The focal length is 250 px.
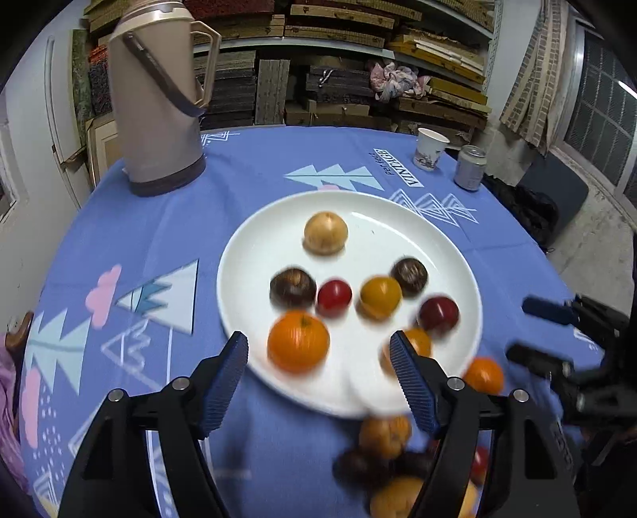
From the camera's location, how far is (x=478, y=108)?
1.071m

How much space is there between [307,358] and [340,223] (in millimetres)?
144

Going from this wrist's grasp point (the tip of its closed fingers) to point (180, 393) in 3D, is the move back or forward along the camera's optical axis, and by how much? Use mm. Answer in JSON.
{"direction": "back", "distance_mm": 65}

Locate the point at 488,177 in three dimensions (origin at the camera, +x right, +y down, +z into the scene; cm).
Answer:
(98.6, -54.8, 110.4)

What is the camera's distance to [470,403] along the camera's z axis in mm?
61

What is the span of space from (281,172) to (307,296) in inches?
10.70

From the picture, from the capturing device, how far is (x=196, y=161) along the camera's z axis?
0.362 meters

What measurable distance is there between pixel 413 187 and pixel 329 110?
1051 millimetres

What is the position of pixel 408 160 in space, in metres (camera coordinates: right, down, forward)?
(0.205, -0.255, 0.499)

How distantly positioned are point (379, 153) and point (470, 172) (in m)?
0.210

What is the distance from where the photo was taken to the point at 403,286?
0.230 metres

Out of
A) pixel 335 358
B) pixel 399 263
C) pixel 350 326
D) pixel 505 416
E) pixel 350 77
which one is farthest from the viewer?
pixel 350 77

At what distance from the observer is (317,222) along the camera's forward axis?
0.246 meters

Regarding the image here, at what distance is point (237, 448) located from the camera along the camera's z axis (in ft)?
0.462

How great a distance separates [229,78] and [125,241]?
1.169 meters

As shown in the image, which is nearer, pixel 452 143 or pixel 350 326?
pixel 350 326

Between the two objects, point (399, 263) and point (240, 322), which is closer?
point (240, 322)

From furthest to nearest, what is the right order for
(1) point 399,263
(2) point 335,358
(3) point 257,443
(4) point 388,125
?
(4) point 388,125 > (1) point 399,263 > (2) point 335,358 > (3) point 257,443

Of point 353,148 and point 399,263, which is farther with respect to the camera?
point 353,148

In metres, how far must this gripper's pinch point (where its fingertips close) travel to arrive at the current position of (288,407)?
0.084

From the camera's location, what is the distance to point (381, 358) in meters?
0.196

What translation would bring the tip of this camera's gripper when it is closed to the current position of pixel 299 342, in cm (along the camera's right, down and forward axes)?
(-1.3, 1.3, 2.9)

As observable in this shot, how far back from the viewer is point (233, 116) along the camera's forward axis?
1091 millimetres

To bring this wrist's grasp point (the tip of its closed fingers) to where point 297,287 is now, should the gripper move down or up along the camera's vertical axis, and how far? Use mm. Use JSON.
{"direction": "up", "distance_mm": 21}

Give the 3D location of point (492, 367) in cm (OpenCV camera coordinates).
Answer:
(14.9, 8.3, 16.1)

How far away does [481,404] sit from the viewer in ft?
0.210

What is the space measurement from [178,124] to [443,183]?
0.512 metres
